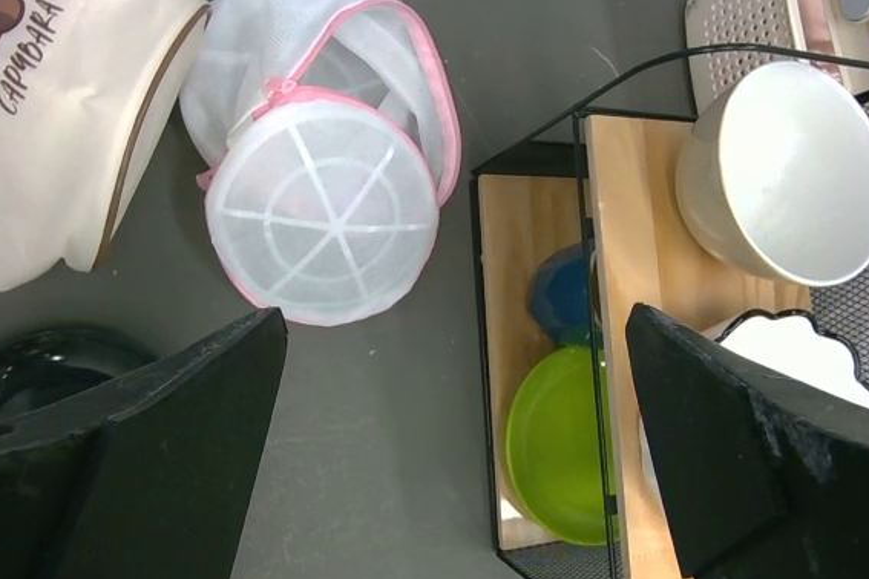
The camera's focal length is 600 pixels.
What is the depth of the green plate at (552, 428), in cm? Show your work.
Physical span ≈ 13.0 cm
Edge pixels: (546, 358), (559, 536)
Span in pixels = sqrt((559 - 546)^2 + (536 - 358)^2) = 178 px
Distance from the camera = focal length * physical span / span in pixels = 600 * 13.0 / 178 = 43.8 cm
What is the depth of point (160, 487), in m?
0.09
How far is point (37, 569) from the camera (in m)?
0.07
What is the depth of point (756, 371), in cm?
9.9
